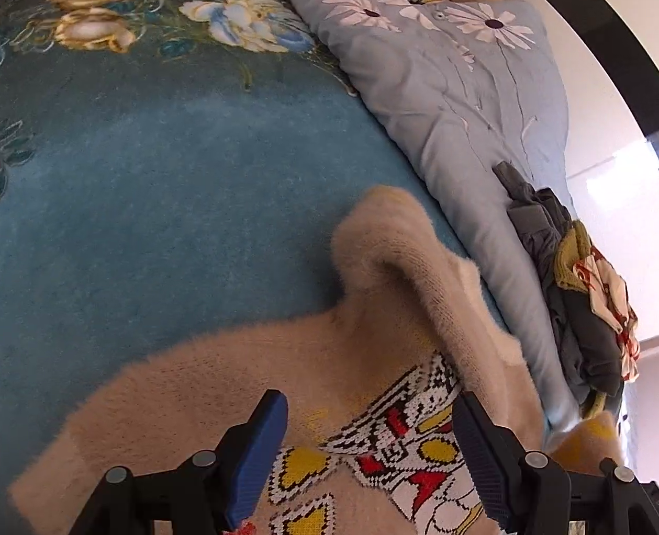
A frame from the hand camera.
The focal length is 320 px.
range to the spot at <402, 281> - 0.18 meters
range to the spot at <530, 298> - 0.35 meters
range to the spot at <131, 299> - 0.15 meters
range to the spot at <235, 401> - 0.14 meters
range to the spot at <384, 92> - 0.35 meters
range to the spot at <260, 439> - 0.08 meters
